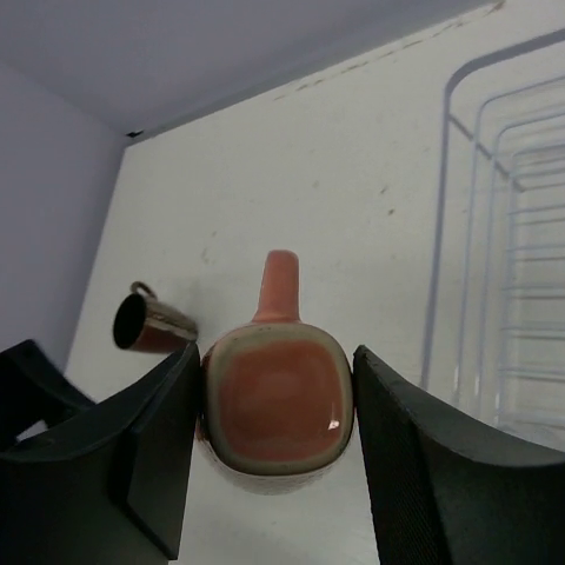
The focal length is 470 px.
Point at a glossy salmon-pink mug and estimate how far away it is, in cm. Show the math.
Position in the image: (279, 403)
Endpoints: (204, 364), (347, 364)
Size in the image = 347 - 204 = 143 px
Physical size ≈ 4.3 cm
Distance from the camera = focal length · physical size / size in the image = 470 · 4.3 / 143 = 14.1 cm
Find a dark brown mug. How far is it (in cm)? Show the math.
Position in the image: (148, 326)
Endpoints: (134, 350), (168, 305)
Size in the image = √((168 - 134)² + (350 - 305)²) = 56 px
Physical size ≈ 6.3 cm
Distance from the camera = focal length · physical size / size in the image = 470 · 6.3 / 56 = 52.9 cm
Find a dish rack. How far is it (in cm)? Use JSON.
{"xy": [536, 326], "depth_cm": 33.2}
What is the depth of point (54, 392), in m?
0.27
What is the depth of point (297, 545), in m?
0.41
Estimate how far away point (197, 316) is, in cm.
58.3
